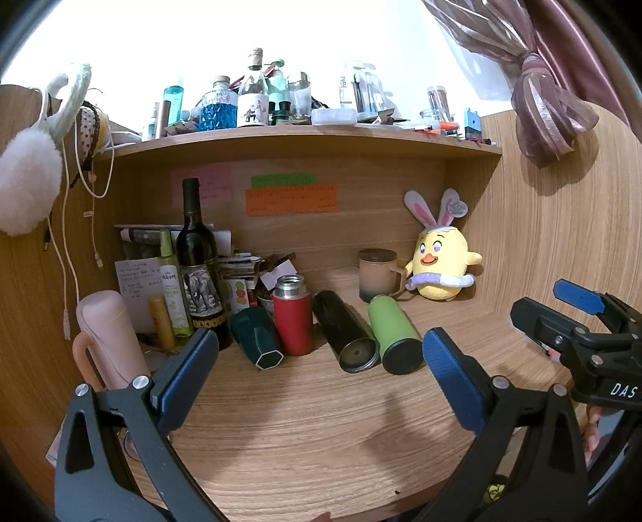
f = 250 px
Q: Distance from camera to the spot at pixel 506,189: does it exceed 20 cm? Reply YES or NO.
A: YES
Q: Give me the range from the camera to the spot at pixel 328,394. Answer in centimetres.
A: 30.4 cm
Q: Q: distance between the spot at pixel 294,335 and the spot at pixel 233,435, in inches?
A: 7.4 in
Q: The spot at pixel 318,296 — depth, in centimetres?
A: 49.2 cm
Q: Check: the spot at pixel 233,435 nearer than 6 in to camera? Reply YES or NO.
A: NO
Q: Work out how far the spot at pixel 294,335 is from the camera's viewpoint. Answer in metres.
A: 0.379 m
